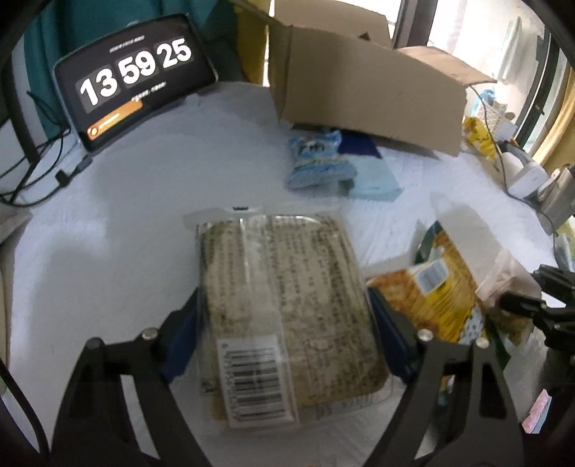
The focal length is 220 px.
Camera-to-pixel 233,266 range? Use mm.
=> ~100 millimetres.
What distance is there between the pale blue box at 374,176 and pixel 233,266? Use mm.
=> ~154 millimetres.
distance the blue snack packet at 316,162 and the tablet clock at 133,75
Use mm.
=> ~296 millimetres.
